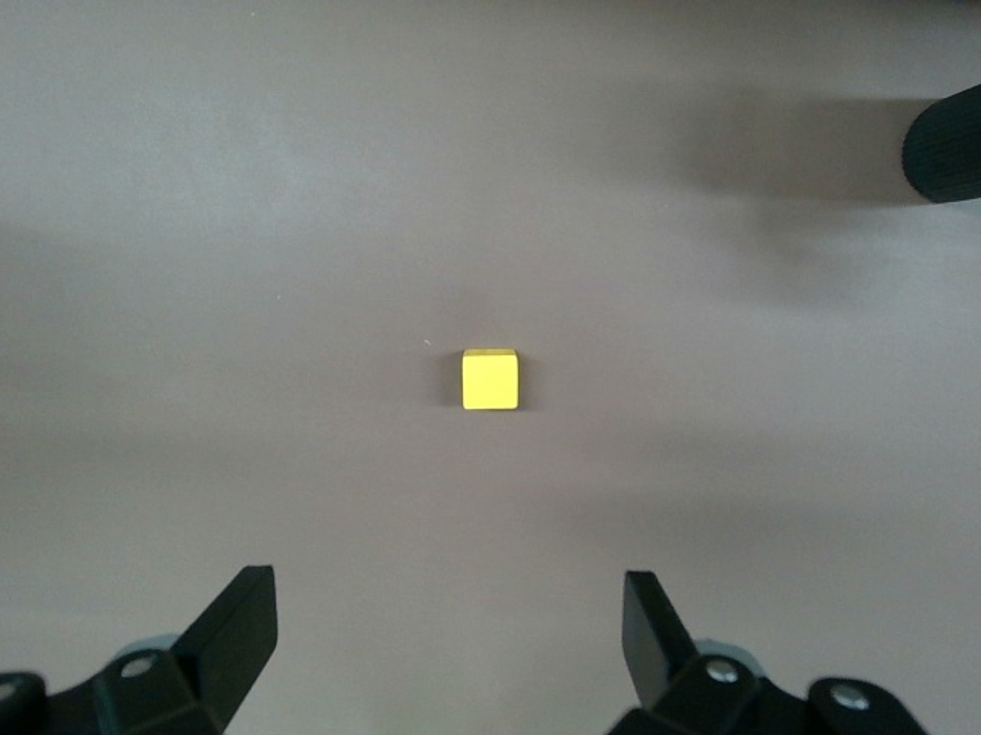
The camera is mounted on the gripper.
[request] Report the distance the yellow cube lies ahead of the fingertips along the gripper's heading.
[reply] About 37.7 centimeters
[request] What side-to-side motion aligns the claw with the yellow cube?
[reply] Right 0.9 centimeters
